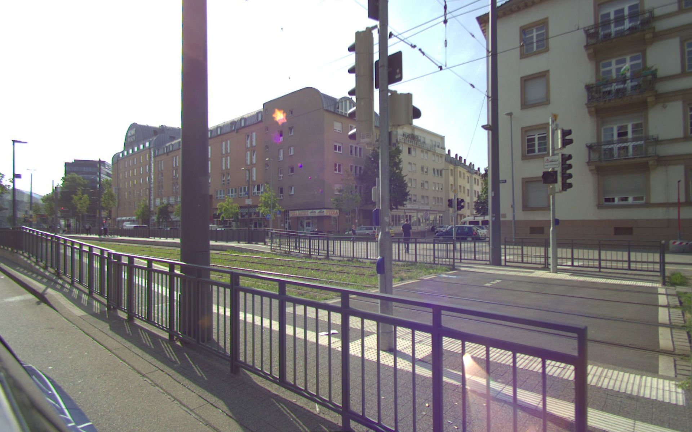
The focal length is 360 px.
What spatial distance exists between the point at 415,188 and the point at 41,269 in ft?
195

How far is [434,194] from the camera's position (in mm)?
70517

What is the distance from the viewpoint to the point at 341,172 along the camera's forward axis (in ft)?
160

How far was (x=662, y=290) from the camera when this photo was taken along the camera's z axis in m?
7.38

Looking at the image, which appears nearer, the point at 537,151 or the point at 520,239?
the point at 520,239

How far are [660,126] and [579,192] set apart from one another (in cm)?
469

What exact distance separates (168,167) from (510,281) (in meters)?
82.5

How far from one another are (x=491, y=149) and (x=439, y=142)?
51.7 m

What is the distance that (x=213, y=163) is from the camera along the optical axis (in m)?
65.9

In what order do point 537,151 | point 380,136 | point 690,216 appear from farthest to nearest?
1. point 537,151
2. point 690,216
3. point 380,136

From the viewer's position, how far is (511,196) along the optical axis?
23145 millimetres

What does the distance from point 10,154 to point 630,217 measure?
2978 centimetres

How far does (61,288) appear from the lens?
24.9ft

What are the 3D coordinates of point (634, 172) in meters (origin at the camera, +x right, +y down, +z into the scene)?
(15.67, -2.20, 19.18)

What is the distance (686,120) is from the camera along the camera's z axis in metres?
17.7

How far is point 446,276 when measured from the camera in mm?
9718

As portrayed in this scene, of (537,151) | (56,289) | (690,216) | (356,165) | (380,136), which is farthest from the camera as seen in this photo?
(356,165)

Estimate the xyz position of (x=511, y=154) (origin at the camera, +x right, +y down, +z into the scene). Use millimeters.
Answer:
(10938, -3733, 22964)

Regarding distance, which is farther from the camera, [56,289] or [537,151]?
[537,151]

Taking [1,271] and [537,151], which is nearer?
[1,271]

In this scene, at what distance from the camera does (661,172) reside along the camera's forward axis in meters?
18.3

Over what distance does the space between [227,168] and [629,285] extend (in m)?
64.7

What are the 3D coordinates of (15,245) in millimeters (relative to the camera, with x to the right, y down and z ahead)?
(-12282, 1133, 13593)
